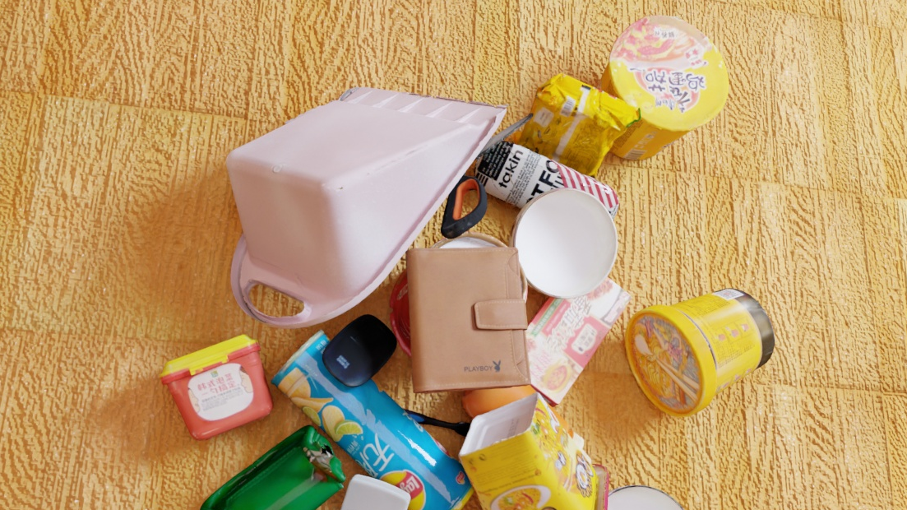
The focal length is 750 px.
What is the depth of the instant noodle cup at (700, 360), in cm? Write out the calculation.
Opposite edges: (631, 370), (774, 334)
Actual size ≈ 15.6 cm
Size in pixels = √((774 - 631)² + (370 - 334)²) = 147 px
Distance = focal length × actual size / size in pixels = 750 × 15.6 / 147 = 79.6 cm
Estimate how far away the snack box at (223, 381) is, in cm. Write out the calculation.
Opposite edges: (161, 382), (258, 344)
Actual size ≈ 9.8 cm
Size in pixels = √((258 - 161)² + (382 - 344)²) = 104 px
Distance = focal length × actual size / size in pixels = 750 × 9.8 / 104 = 70.7 cm
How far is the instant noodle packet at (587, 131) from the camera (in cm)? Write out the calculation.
Opposite edges: (536, 92), (624, 133)
Actual size ≈ 10.5 cm
Size in pixels = √((624 - 536)² + (133 - 92)²) = 97 px
Distance = focal length × actual size / size in pixels = 750 × 10.5 / 97 = 81.2 cm
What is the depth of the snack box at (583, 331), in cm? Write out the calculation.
Opposite edges: (611, 279), (535, 388)
Actual size ≈ 14.4 cm
Size in pixels = √((611 - 535)² + (388 - 279)²) = 133 px
Distance = focal length × actual size / size in pixels = 750 × 14.4 / 133 = 81.2 cm
